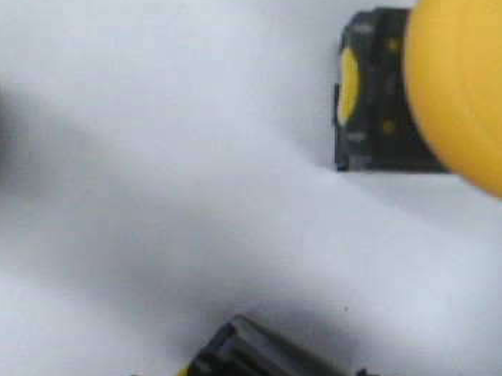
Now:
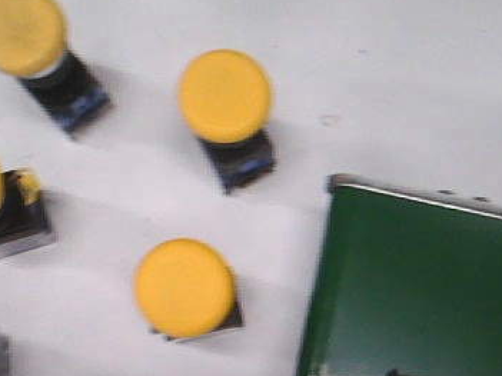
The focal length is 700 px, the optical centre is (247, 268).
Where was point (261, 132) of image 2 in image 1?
out of view
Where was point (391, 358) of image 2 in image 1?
out of view
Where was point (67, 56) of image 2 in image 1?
out of view
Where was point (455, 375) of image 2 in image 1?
out of view
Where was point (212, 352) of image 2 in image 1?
[397, 208]
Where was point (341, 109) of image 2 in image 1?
out of view
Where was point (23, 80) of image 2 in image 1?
out of view
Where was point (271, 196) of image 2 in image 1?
out of view
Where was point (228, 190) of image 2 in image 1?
out of view
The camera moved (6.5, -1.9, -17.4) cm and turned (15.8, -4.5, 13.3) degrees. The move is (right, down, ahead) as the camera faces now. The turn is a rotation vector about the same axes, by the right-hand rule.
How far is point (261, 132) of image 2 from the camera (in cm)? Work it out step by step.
Match in image 1: out of view, so can't triangulate
Depth ≈ 30.8 cm
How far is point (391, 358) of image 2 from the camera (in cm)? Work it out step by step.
Match in image 1: out of view, so can't triangulate
Depth ≈ 26.3 cm
